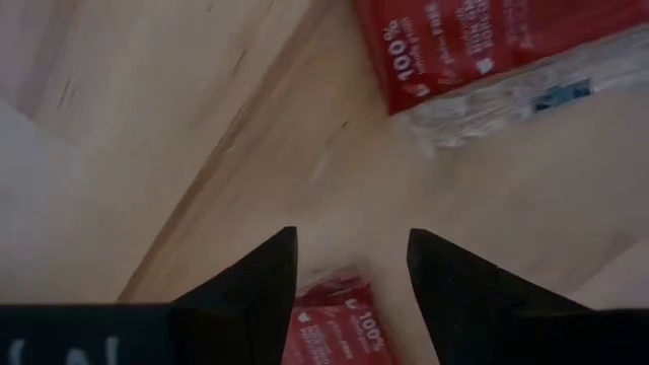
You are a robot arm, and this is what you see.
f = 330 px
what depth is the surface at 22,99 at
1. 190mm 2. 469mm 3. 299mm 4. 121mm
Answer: 4
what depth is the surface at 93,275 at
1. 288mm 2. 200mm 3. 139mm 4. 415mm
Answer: 3
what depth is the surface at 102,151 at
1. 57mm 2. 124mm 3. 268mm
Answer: 2
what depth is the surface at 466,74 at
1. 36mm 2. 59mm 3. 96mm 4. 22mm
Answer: 3
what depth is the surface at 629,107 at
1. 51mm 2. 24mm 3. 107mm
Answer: 3
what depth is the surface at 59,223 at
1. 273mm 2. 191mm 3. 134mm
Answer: 3
